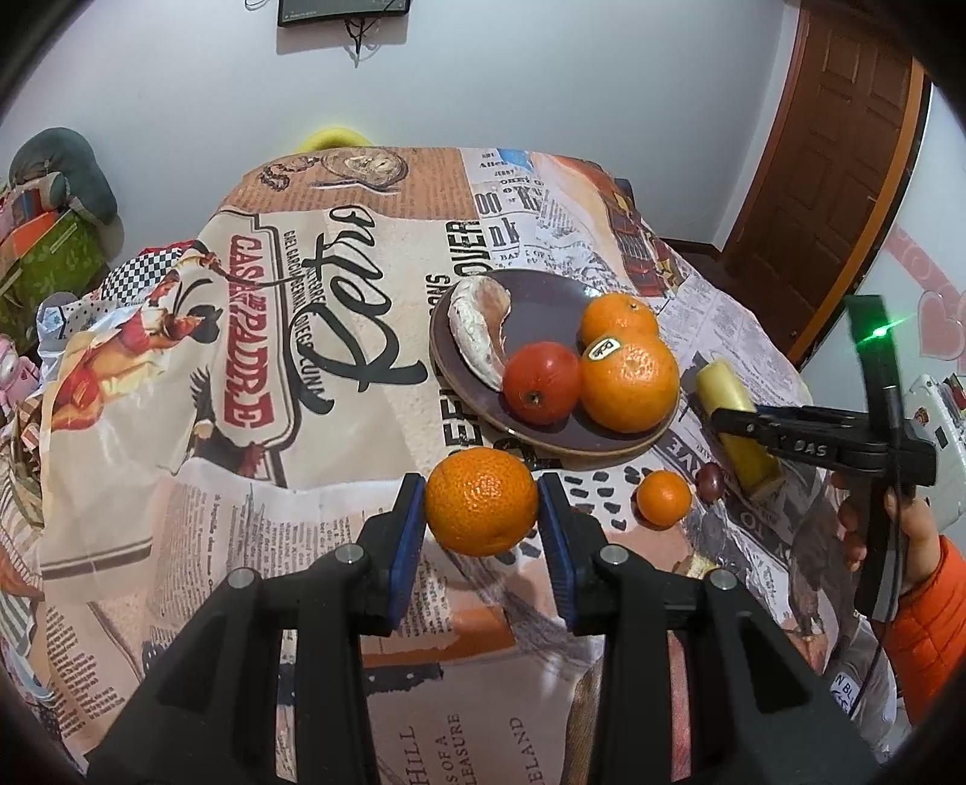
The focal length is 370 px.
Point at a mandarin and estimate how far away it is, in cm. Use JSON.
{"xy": [481, 491], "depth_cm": 10.3}
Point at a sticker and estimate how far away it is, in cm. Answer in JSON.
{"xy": [605, 347], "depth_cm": 21.6}
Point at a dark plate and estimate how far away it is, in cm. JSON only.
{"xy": [548, 304], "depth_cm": 31.8}
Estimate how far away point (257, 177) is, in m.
0.367
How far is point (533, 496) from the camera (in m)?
0.110
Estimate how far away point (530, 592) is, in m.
0.164
